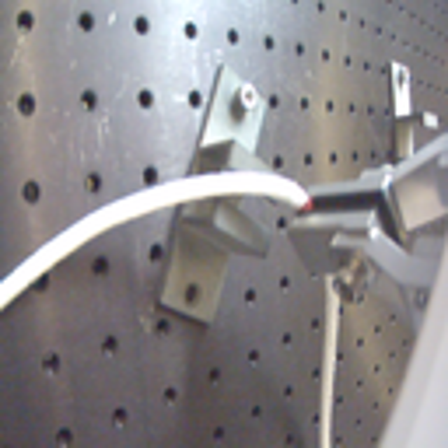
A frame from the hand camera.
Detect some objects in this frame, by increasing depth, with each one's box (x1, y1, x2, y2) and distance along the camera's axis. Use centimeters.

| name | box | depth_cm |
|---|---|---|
| gray metal bracket | [161, 66, 270, 322] | 14.9 |
| gray metal bracket | [388, 60, 438, 161] | 25.6 |

